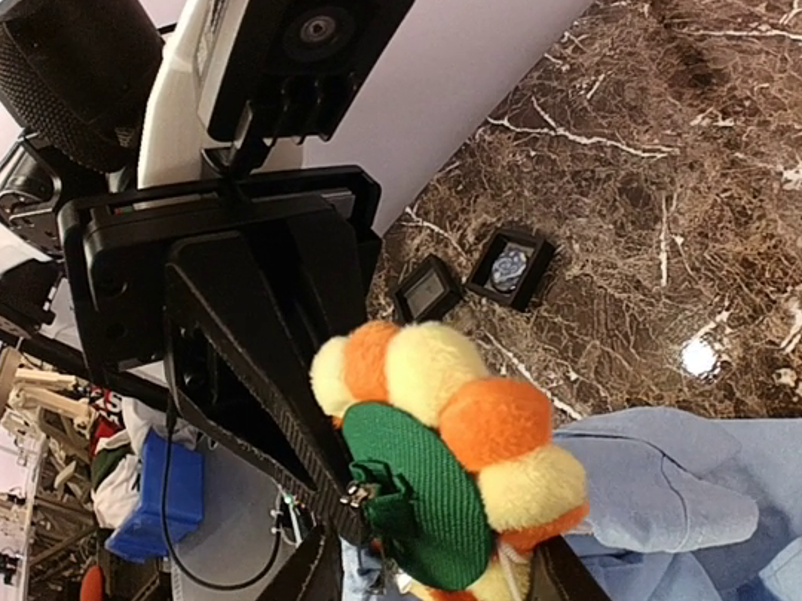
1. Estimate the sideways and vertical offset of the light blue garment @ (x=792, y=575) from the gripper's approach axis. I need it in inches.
right: 6.5 inches, down: 4.1 inches
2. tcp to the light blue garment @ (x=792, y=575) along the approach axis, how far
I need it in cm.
3.4 centimetres
